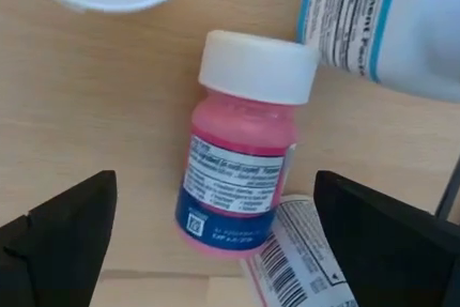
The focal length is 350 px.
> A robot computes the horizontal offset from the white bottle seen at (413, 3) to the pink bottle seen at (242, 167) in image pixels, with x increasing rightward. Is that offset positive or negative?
Negative.
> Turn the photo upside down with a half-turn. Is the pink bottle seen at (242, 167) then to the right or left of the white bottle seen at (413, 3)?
Right.
